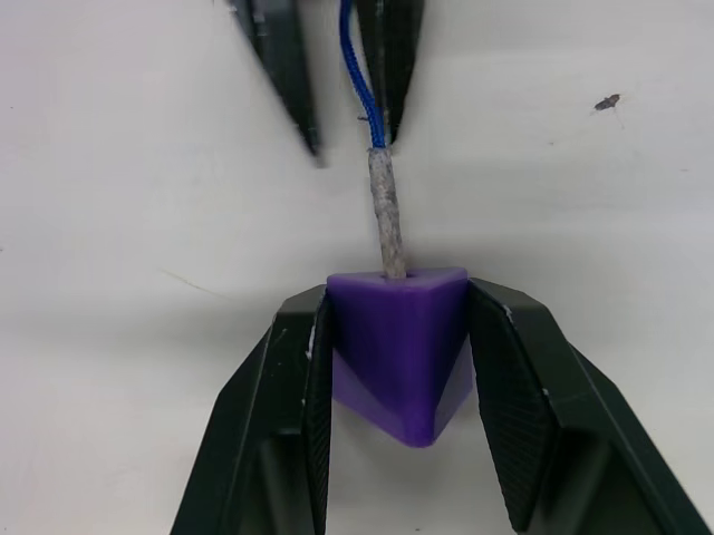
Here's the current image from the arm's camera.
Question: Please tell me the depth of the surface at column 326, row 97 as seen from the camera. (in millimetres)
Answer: ~109 millimetres

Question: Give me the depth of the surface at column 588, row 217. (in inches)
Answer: ~4.3 inches

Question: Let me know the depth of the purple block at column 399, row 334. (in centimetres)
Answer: ~8.0 centimetres

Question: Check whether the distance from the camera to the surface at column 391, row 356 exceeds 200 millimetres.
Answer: no

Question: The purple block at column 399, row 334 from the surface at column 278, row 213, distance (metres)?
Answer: ~0.046 metres

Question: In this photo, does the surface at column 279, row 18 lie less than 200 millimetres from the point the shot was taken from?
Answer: yes

